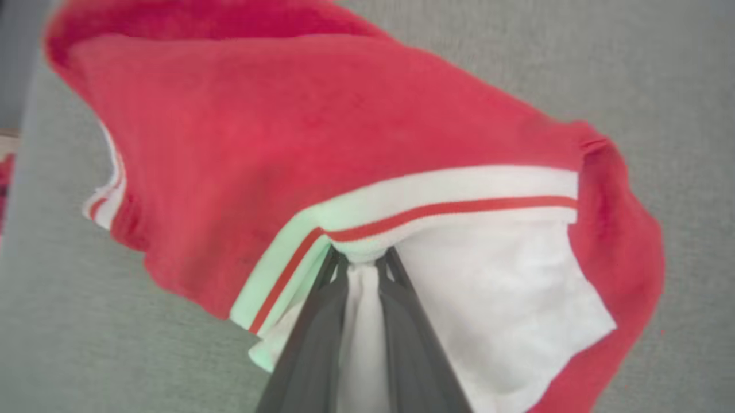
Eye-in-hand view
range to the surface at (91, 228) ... 15 cm
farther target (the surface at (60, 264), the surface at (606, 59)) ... The surface at (606, 59)
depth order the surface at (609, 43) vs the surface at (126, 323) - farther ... The surface at (609, 43)
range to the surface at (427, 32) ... 16 cm
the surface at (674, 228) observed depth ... 16 cm
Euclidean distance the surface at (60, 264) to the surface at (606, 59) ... 35 cm
